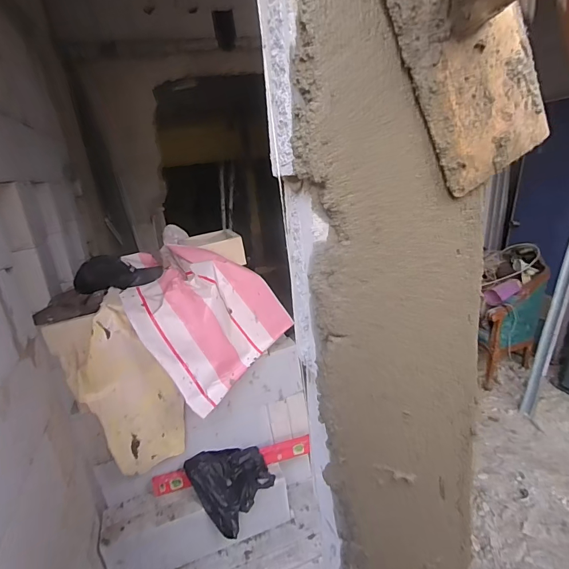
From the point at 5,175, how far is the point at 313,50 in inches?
45.72

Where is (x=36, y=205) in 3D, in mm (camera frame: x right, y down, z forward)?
(-834, -265, 1315)

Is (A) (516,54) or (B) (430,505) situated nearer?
(A) (516,54)

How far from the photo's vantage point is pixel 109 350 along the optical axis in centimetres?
113.7

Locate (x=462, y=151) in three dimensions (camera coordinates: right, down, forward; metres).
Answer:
(0.151, -0.112, 0.330)

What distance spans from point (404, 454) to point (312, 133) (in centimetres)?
33.2

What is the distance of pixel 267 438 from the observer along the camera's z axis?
1.444 metres

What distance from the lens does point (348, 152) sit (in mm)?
313

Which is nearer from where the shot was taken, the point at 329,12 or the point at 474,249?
the point at 329,12

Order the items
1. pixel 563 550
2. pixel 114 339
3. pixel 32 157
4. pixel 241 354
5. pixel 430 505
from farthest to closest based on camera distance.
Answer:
pixel 563 550 > pixel 32 157 > pixel 241 354 > pixel 114 339 > pixel 430 505

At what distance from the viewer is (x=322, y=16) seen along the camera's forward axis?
0.919ft

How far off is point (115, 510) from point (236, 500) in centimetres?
41.2

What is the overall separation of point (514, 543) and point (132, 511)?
1.542 m

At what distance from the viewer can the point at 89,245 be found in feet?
7.430

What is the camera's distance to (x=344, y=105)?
30.2 centimetres

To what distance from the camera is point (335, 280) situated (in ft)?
1.120

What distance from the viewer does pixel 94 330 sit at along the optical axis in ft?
3.654

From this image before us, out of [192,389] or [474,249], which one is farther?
[192,389]

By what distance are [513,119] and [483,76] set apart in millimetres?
51

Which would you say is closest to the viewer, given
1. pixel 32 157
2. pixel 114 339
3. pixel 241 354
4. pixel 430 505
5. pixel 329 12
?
pixel 329 12

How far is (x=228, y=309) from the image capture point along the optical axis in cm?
126.6

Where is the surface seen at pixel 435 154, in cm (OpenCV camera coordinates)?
(12.9, -11.1, 33.4)

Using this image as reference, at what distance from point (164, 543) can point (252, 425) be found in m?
0.450
